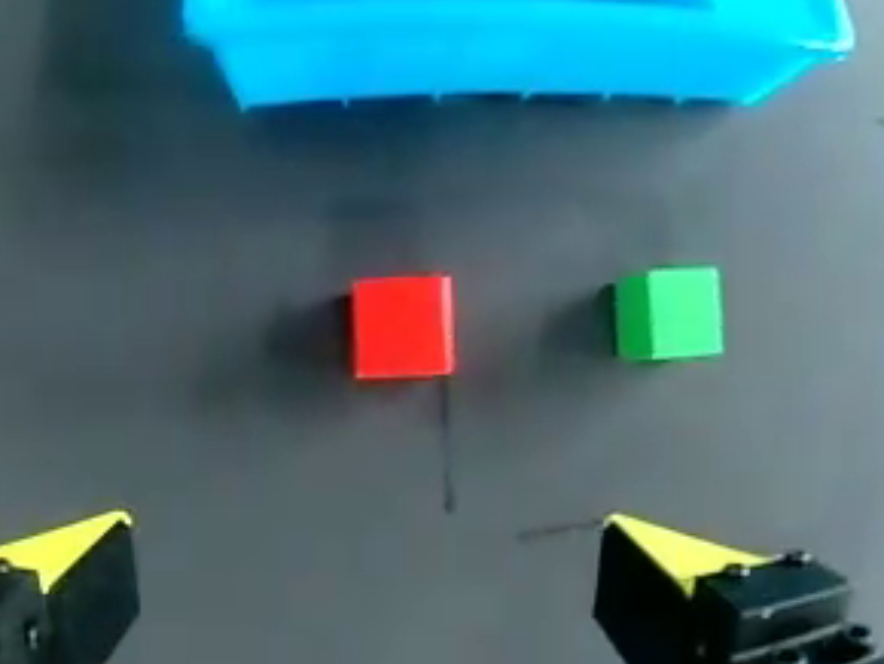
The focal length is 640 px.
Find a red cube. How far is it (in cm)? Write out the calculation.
Pixel: (403, 324)
Opposite edges: (402, 275), (402, 379)
Apparent size = 379 - 275 = 104 px
Actual size ≈ 3.2 cm
Depth = focal length · actual size / apparent size = 640 · 3.2 / 104 = 19.7 cm
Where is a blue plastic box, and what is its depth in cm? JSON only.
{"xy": [486, 50], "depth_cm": 19.1}
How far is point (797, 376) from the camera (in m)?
0.225
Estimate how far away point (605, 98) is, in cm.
23.4
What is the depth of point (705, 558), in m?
0.078
